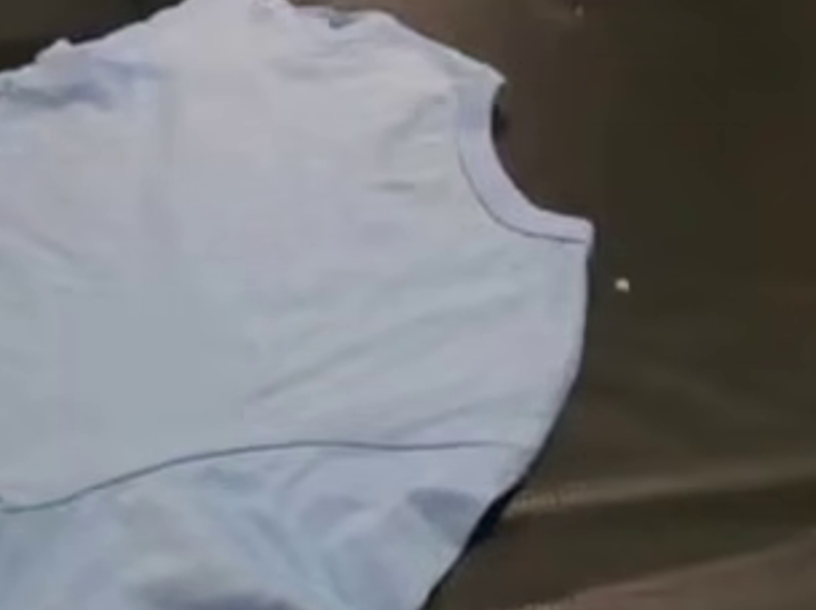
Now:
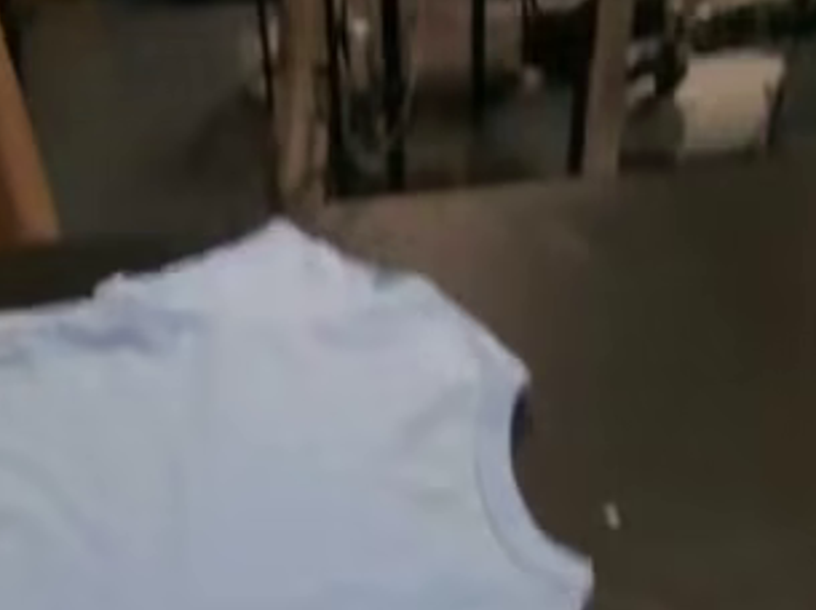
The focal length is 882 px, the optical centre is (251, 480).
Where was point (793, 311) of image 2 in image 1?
out of view
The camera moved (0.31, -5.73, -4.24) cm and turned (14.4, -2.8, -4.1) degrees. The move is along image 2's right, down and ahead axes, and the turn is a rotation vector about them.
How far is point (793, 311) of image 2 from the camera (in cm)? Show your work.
In image 1: out of view, so can't triangulate
Depth ~ 59.4 cm
